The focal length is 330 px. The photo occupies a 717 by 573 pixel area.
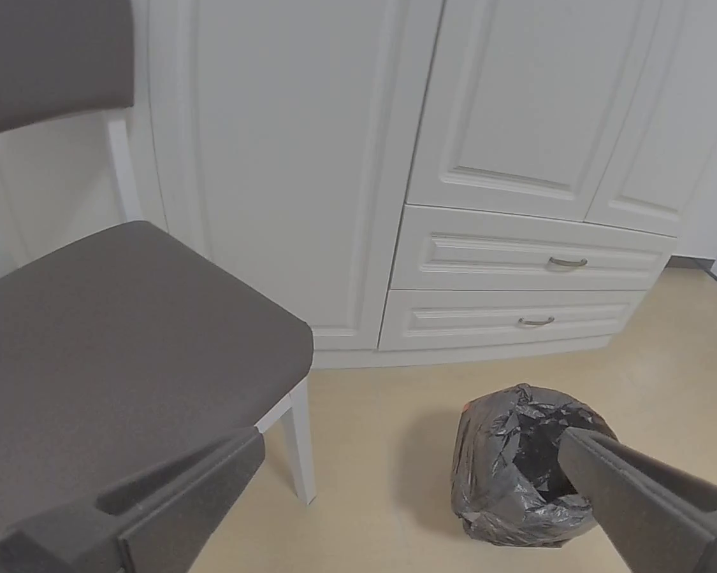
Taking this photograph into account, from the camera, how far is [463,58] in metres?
0.396

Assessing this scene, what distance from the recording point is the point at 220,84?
0.401 meters

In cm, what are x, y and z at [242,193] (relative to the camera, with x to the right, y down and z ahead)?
(-18.6, -14.4, 50.6)

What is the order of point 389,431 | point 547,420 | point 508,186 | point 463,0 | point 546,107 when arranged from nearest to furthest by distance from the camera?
1. point 463,0
2. point 546,107
3. point 547,420
4. point 508,186
5. point 389,431

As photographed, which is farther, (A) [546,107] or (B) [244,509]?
(B) [244,509]

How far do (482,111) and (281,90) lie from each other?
0.302 meters

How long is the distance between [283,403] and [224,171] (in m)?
0.356

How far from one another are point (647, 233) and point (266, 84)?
2.877 ft

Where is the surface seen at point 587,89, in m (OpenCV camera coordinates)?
(0.377, -0.338, 0.418)

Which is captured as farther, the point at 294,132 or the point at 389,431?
the point at 389,431

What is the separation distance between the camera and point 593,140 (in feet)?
1.560

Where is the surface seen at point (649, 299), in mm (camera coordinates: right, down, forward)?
(1359, 76, 1187)

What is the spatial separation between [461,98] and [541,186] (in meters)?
0.234

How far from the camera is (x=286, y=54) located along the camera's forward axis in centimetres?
38.5

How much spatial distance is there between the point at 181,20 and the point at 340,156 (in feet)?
0.980

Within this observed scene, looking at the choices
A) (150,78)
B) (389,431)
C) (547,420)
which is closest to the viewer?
(150,78)

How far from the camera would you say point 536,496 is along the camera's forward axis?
345 millimetres

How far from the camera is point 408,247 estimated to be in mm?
595

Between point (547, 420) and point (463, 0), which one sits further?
point (547, 420)

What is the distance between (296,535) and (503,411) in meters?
0.416

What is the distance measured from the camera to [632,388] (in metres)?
0.780

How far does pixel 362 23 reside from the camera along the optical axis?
0.364 metres

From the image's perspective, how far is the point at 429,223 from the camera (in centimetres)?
56.5
